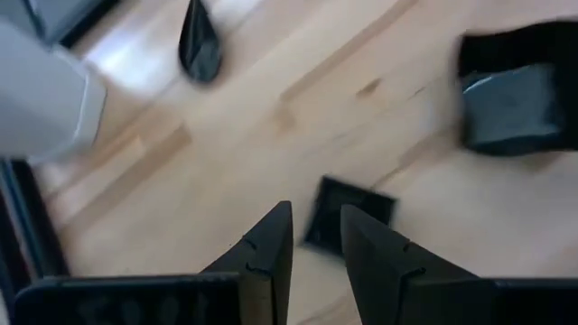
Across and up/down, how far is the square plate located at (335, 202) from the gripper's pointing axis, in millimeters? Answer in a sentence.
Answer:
It's 25mm to the right and 54mm down.
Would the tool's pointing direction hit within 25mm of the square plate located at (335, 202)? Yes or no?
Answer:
No.
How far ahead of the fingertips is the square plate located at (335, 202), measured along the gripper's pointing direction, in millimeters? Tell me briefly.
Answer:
115mm ahead.
